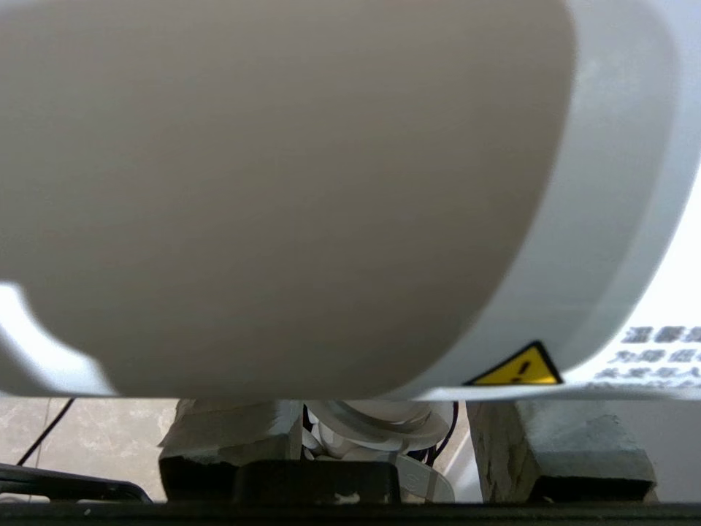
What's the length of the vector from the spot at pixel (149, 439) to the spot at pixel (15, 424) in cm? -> 29.7
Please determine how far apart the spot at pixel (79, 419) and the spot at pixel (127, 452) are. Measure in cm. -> 15.3
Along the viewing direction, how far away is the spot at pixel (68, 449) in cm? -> 113.3
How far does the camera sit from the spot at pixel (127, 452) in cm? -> 118.4
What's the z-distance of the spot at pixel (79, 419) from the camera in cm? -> 111.3
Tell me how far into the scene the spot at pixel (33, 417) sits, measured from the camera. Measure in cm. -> 105.7
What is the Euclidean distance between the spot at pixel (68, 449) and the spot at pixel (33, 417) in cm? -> 13.3
